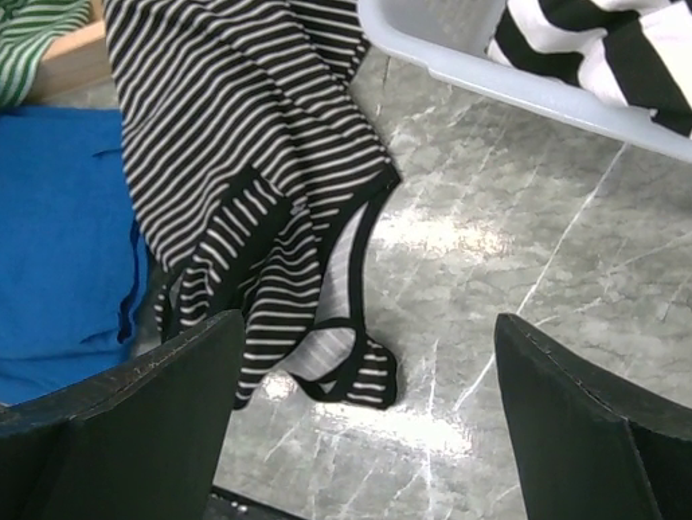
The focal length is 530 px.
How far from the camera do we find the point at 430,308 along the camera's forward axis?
36.9 centimetres

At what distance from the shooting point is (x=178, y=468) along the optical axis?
10.7cm

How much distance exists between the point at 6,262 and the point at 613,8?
0.529 meters

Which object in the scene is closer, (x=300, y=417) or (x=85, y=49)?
(x=300, y=417)

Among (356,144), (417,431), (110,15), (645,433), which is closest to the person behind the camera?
(645,433)

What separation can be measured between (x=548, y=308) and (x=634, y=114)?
14.5 centimetres

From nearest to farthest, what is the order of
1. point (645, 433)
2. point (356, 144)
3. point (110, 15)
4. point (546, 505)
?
point (645, 433) → point (546, 505) → point (356, 144) → point (110, 15)

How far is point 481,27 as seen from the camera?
1.215 ft

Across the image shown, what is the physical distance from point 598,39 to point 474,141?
0.121 meters

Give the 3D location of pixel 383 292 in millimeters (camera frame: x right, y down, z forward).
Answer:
(28, 23, 384)

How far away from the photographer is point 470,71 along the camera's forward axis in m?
0.268

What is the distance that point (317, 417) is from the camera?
0.394 metres

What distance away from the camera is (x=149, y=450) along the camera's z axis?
3.75 inches

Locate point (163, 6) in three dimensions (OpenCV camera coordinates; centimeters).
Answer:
(-13.4, -18.6, 39.5)

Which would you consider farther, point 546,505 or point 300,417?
point 300,417

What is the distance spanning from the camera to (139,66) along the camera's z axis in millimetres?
429

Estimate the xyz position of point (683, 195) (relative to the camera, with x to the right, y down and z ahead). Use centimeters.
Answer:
(20.9, -4.0, 31.1)

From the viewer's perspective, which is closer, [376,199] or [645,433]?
[645,433]

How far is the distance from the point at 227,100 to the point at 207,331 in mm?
313

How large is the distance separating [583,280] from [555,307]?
25 mm

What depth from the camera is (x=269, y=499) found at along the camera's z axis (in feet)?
1.320

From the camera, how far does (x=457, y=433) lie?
350 millimetres

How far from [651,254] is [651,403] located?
275 millimetres
